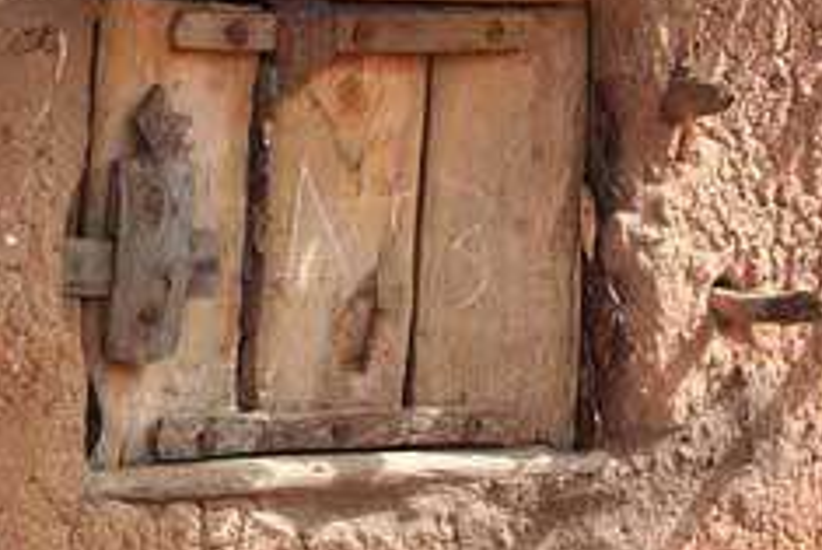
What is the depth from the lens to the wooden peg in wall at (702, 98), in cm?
441.8
